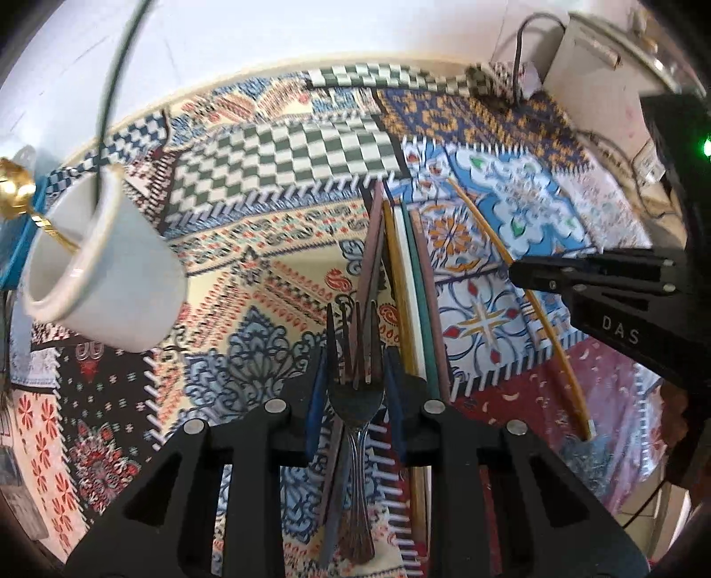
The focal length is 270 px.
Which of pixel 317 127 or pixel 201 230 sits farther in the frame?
pixel 317 127

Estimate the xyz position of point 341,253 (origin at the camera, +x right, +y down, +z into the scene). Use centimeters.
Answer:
(-0.9, -2.2, 17.5)

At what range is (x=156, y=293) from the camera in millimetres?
126

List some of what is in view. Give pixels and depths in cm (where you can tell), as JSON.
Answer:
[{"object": "white cup", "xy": [102, 276]}, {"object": "dark green stick", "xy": [111, 89]}, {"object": "gold spoon", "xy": [13, 191]}, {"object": "metal fork", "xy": [356, 400], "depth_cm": 11.9}]

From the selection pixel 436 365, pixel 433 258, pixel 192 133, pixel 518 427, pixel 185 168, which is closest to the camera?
pixel 518 427

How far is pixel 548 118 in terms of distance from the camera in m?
0.235

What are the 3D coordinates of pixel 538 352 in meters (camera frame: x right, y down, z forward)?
(0.125, 0.045, 0.153)

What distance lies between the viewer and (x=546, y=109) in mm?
229

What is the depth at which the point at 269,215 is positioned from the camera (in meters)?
0.185

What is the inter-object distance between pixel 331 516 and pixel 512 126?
0.421 meters

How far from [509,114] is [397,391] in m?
0.384

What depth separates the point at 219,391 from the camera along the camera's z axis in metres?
0.137

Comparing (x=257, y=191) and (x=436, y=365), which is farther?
(x=257, y=191)

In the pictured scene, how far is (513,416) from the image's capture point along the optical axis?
0.447 feet

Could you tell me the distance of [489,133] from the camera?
24.7cm

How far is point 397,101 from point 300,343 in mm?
280

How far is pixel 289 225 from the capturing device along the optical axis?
182 millimetres

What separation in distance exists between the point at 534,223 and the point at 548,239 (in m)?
0.019
